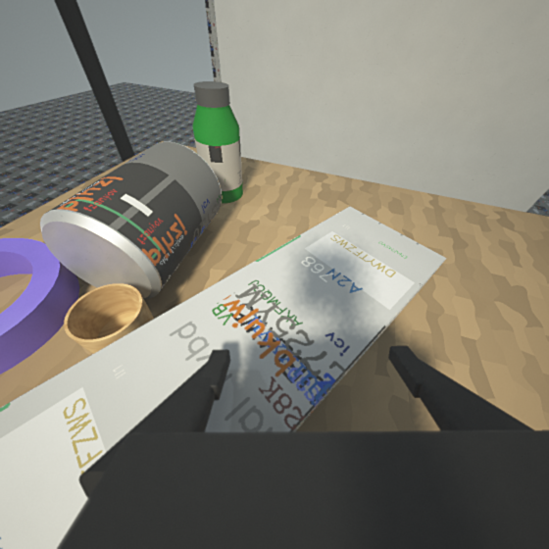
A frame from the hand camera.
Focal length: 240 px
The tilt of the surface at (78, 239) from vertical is 0 degrees.
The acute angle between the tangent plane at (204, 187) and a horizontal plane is 66 degrees.
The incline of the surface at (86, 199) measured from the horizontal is 2 degrees.
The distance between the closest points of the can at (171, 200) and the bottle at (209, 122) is 3 cm.
